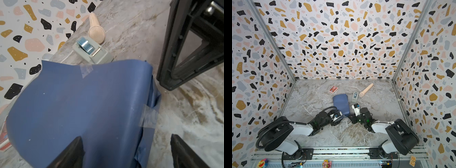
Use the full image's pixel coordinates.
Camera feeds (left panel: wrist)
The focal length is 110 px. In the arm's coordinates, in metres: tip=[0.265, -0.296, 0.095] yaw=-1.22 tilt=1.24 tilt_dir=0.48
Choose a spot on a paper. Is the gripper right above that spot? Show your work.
Paper: pixel (81, 104)
Going straight down, the gripper lands at: (126, 144)
Error right in the picture ≈ -0.056 m
Error up in the picture ≈ 0.044 m
Picture right, in the arm's axes = (cos(yaw), sin(yaw)) = (cos(-1.22), sin(-1.22)) = (0.344, -0.939)
Picture up, in the arm's axes = (-sin(yaw), cos(yaw)) = (0.939, 0.344)
Move = error right × picture right + error up × picture up = -0.056 × (0.344, -0.939) + 0.044 × (0.939, 0.344) = (0.022, 0.068) m
Target = tip + move = (0.265, -0.296) + (0.022, 0.068) = (0.287, -0.228) m
Distance to move = √(0.022² + 0.068²) = 0.071 m
Lined up (within 0.02 m)? 0.071 ≥ 0.02, so no
